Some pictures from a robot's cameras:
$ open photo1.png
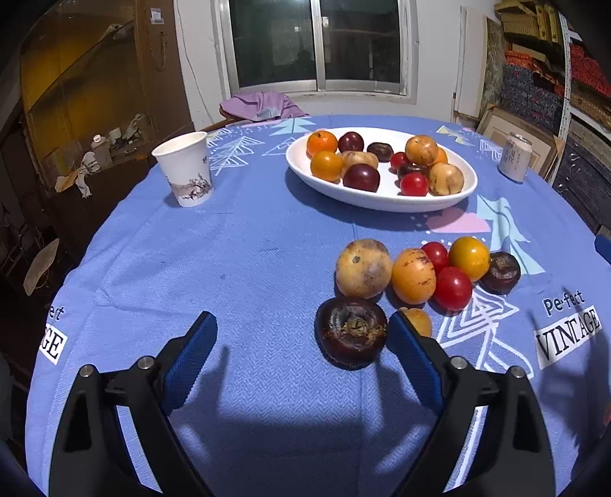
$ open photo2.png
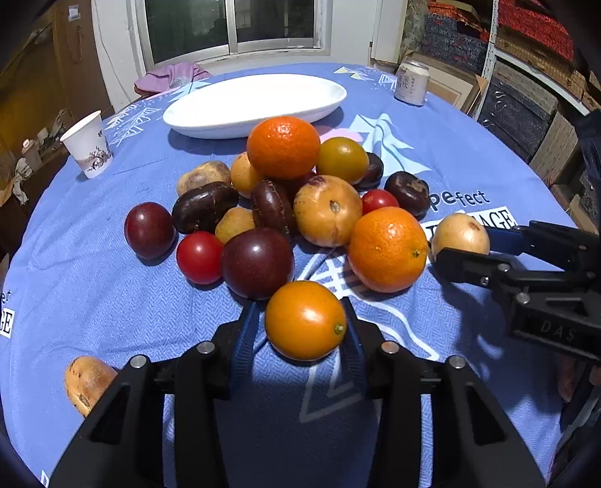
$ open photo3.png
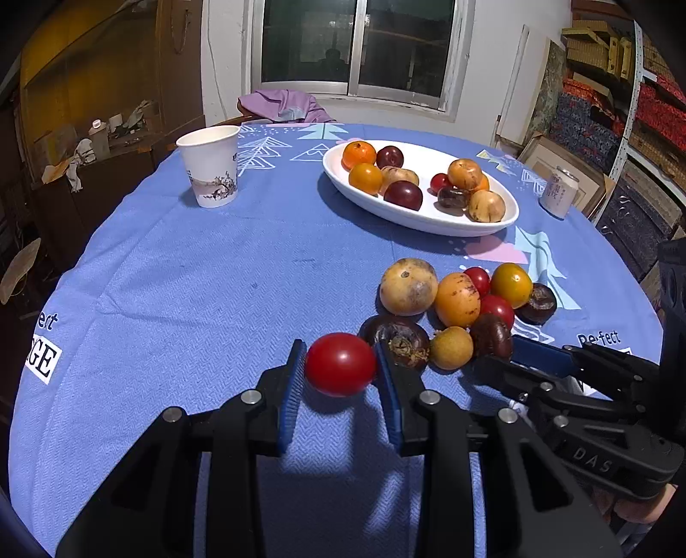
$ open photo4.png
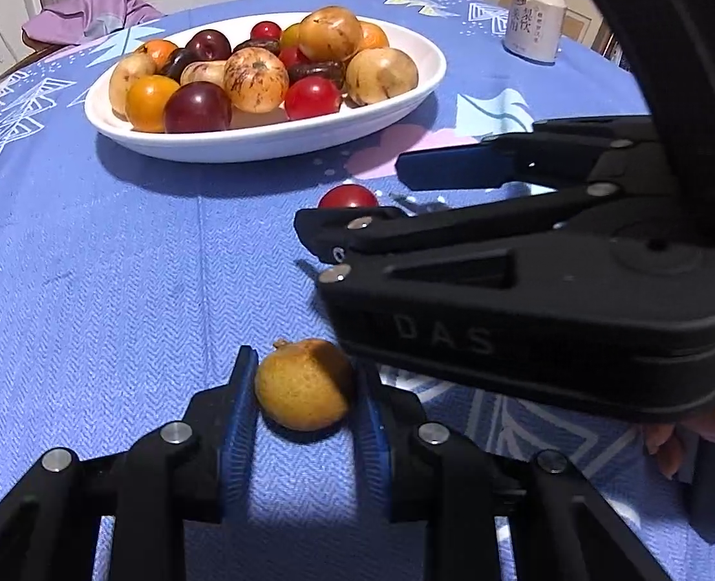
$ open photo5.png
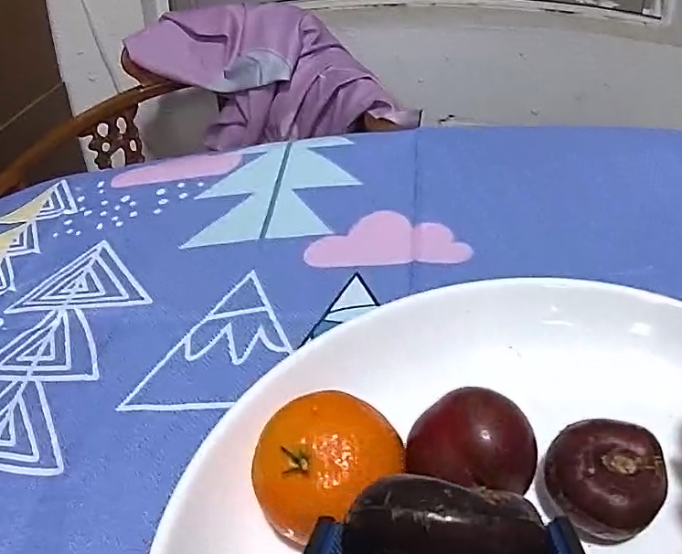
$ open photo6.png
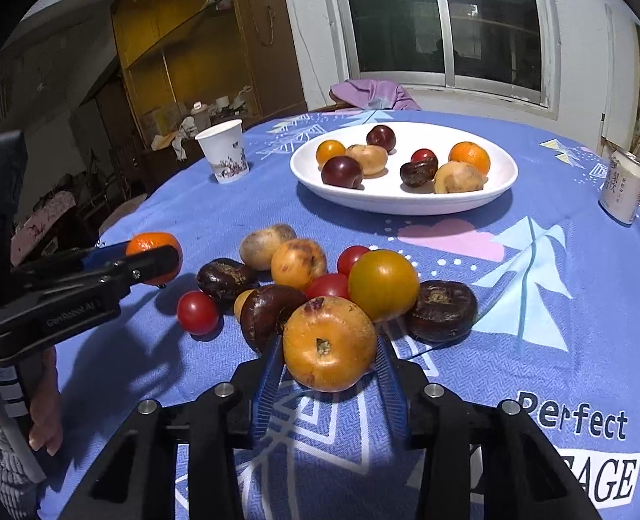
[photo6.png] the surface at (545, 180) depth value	10 in
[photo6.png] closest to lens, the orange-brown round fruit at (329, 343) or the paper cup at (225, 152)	the orange-brown round fruit
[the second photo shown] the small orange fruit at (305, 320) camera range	4 in
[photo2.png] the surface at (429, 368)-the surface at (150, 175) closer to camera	the surface at (429, 368)
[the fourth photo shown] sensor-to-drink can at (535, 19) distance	13 in
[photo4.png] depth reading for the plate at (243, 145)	7 in
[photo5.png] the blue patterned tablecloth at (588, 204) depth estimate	13 in
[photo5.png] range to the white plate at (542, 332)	8 in
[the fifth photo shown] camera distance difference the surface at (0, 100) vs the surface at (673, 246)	25 in
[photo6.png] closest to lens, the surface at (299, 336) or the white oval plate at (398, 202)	the surface at (299, 336)
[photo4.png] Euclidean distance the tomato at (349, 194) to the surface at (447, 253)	4 in
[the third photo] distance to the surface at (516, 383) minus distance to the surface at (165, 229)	-5 in
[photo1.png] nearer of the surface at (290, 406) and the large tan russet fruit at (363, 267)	the surface at (290, 406)
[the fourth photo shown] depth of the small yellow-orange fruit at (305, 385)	4 in
